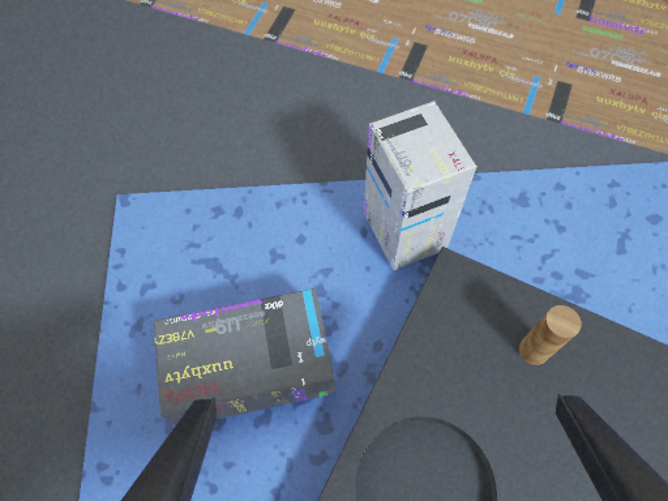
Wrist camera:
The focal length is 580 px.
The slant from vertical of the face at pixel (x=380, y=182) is 0°.
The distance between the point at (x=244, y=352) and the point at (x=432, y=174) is 10.0 cm.
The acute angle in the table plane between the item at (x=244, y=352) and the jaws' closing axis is 12°.
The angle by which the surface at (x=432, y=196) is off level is 90°.
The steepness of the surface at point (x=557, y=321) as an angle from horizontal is 0°.
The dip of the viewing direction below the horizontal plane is 64°.
